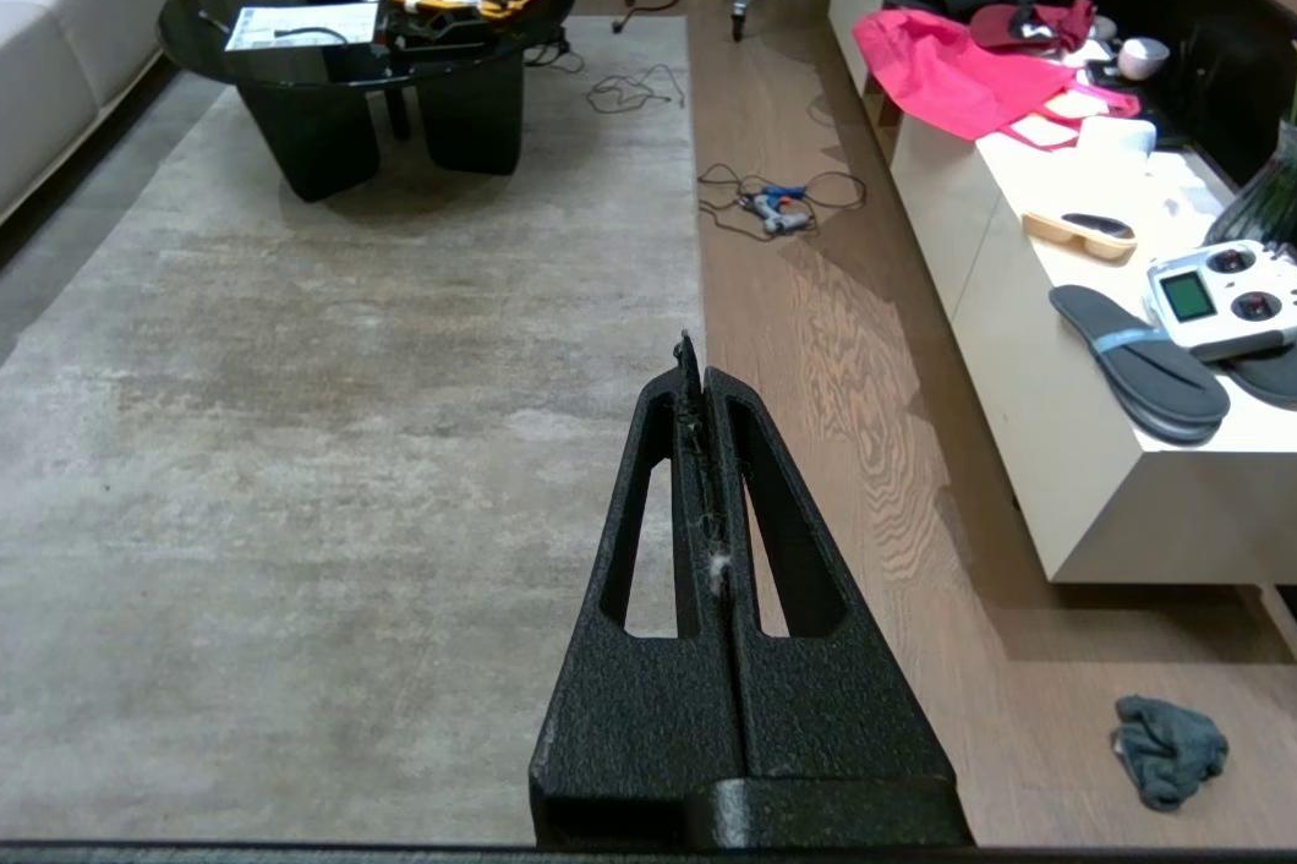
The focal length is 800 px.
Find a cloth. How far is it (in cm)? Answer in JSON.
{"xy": [1171, 748], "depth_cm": 101.4}
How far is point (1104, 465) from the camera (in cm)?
98.5
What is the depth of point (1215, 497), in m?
0.989
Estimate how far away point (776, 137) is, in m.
2.188
